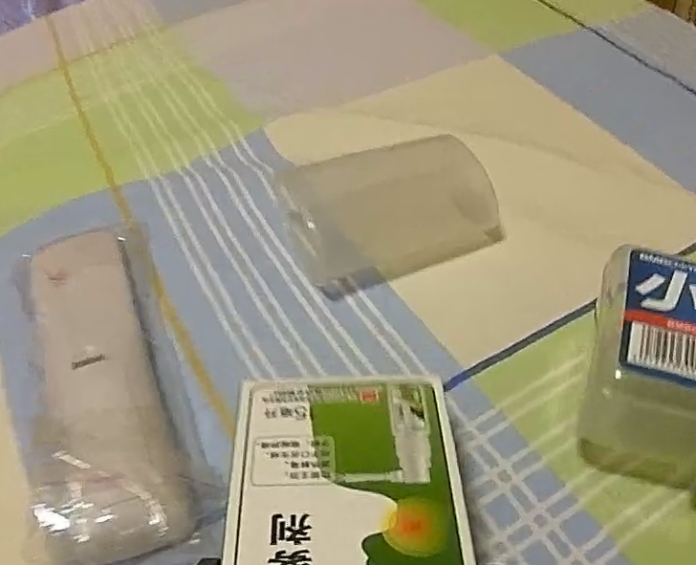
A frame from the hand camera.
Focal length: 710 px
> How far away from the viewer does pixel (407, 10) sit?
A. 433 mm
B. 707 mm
A
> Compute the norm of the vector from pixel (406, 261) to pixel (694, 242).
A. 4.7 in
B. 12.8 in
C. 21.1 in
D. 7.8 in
A
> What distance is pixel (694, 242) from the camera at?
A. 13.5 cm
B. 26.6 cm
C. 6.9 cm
B
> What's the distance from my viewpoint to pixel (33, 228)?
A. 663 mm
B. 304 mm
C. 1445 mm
B
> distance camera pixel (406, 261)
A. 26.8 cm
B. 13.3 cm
A
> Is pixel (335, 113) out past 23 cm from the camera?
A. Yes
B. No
A
